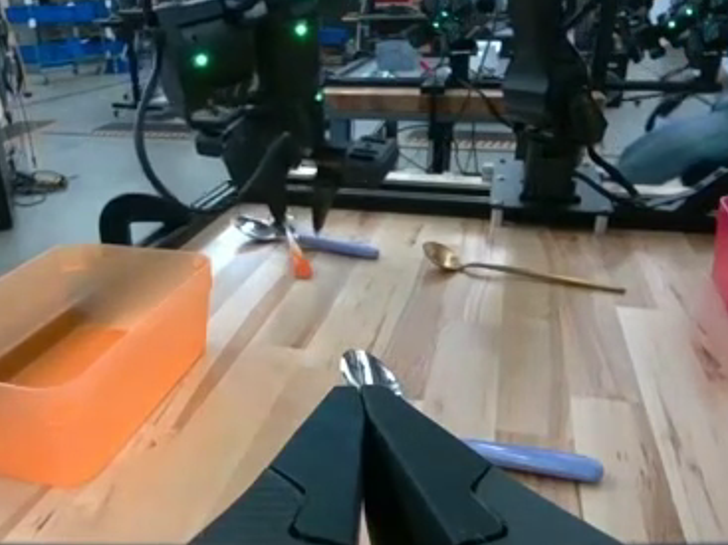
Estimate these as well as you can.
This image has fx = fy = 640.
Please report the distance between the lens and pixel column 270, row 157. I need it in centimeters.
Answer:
49.9 centimeters
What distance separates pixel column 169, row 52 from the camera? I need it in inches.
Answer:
17.9 inches
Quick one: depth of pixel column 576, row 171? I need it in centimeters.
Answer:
71.7 centimeters
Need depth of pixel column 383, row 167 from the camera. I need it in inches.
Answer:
21.2 inches
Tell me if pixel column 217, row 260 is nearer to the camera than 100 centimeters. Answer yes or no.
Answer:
Yes
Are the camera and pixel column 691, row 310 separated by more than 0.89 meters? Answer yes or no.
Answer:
No
